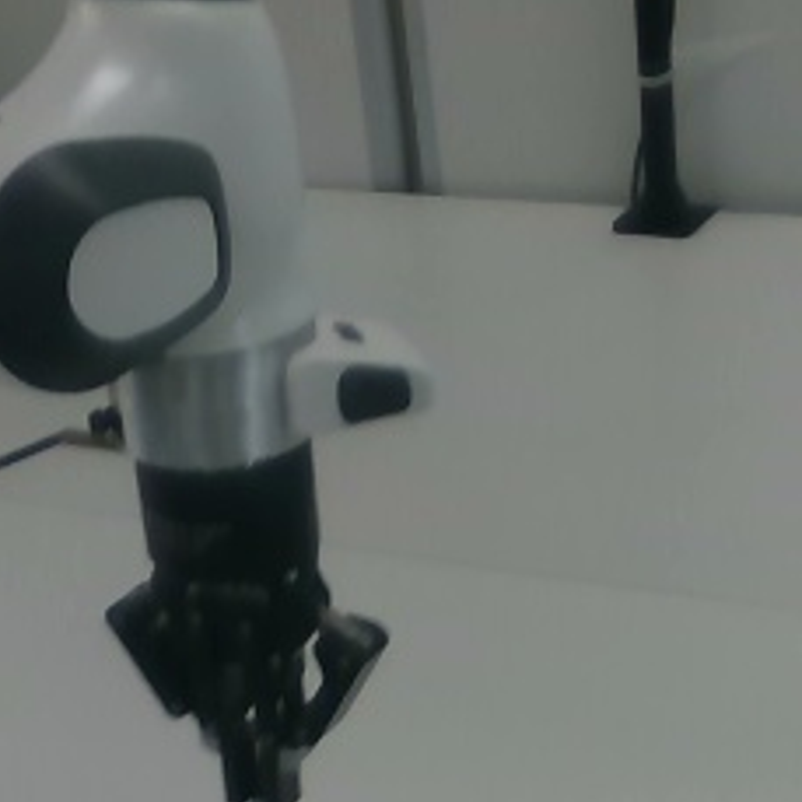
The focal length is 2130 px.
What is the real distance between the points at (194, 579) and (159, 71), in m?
0.210
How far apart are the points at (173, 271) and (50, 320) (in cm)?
5.2
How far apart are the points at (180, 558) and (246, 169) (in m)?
0.165
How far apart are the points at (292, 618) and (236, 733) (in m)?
0.080
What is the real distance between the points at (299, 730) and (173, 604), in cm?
7.7
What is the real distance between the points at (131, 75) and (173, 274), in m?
0.072
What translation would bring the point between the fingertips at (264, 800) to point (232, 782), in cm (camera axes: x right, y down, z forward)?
-1.4, -0.9, -1.0
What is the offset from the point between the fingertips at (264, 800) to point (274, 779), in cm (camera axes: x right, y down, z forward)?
0.6, -1.1, -2.2
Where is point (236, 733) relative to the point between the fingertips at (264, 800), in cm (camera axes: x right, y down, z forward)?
-1.2, -3.1, -1.7
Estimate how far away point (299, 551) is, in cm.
88.0
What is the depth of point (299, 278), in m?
0.839
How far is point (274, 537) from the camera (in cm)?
86.8
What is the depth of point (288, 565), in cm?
87.8
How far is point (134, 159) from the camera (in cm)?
74.4
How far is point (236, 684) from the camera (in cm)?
95.1
